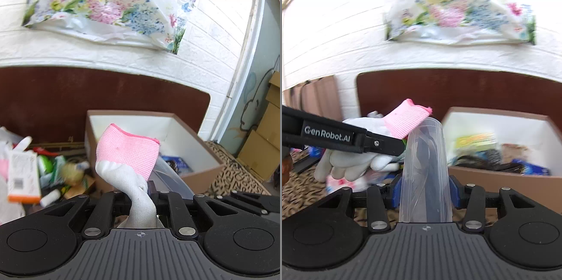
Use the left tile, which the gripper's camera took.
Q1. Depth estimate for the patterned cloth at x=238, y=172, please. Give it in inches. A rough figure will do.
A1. approx. 23 in

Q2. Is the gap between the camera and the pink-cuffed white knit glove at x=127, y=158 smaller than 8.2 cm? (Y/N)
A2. N

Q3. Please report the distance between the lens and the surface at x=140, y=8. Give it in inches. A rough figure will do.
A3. approx. 12 in

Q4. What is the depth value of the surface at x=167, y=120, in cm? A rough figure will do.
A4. approx. 56 cm

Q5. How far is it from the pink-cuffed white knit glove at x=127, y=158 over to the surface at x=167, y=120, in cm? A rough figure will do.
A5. approx. 42 cm

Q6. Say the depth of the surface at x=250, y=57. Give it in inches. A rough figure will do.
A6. approx. 25 in

